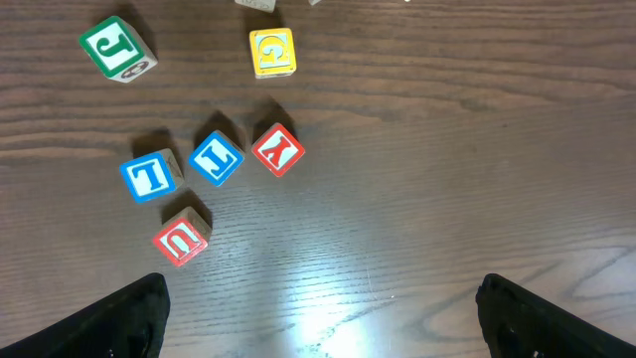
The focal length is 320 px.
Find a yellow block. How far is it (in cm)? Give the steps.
Location: (270, 41)
Endpoints: (269, 29), (276, 75)
Apparent size = sqrt((276 - 269)**2 + (75 - 29)**2) = 47 px
Actual size ~ 3.2 cm
Depth = focal length * actual size / apparent size = 320 * 3.2 / 47 = 21.8 cm
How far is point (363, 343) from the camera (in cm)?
33.2
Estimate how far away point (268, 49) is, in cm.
23.0
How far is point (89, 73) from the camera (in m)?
0.24
